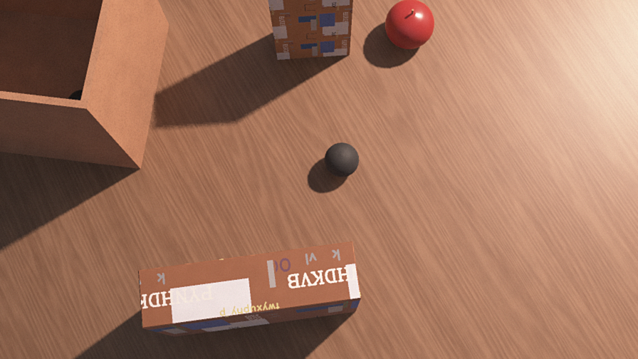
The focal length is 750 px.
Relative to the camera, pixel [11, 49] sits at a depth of 99.3cm.
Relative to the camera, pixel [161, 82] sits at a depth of 98.1cm.
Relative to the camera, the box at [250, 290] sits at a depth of 75.4cm.
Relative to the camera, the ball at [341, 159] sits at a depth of 90.8cm.
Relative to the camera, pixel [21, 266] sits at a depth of 92.2cm.
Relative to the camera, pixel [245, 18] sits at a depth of 100.3cm.
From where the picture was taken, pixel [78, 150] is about 90.3cm away.
